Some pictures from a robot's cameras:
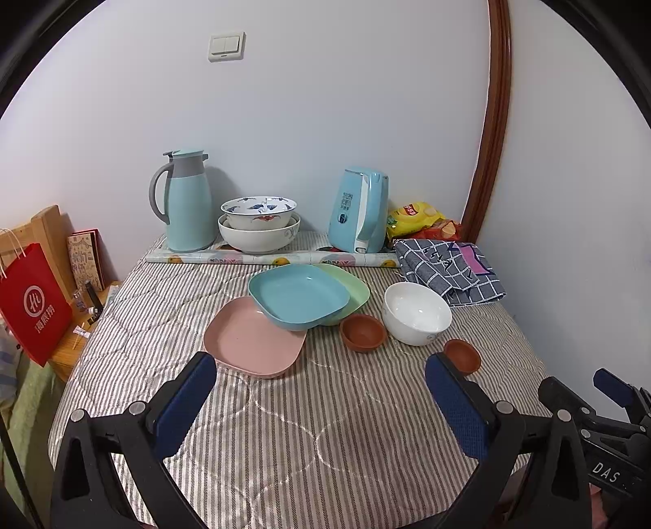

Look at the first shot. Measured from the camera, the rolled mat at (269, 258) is 20.7 in away.
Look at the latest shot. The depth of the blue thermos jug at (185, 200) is 18.8 in.
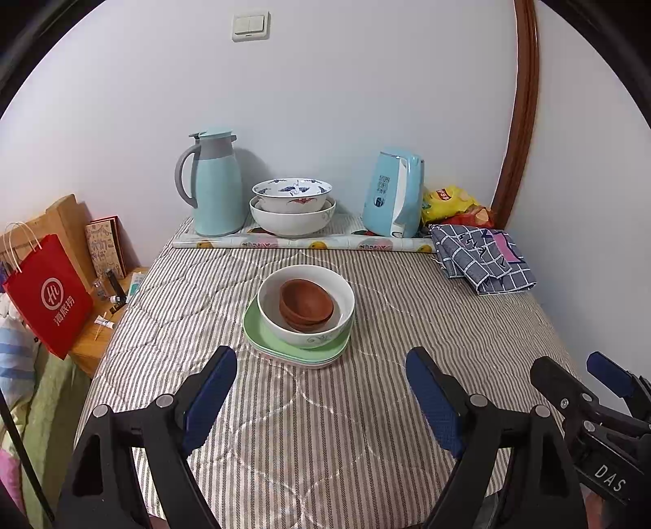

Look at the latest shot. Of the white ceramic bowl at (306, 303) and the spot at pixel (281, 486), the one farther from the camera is the white ceramic bowl at (306, 303).
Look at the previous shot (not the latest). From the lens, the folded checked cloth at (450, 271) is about 21.0 in away.
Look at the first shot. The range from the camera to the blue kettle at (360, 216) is 21.4 in.
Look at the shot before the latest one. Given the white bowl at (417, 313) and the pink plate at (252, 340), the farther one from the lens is the white bowl.
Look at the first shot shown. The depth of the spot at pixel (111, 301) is 14.9 in.
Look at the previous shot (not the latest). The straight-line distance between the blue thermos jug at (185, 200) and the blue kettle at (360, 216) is 15.7 in.
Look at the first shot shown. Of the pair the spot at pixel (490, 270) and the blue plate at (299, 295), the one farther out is the spot at pixel (490, 270).
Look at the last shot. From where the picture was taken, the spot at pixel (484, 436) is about 2.2 in away.
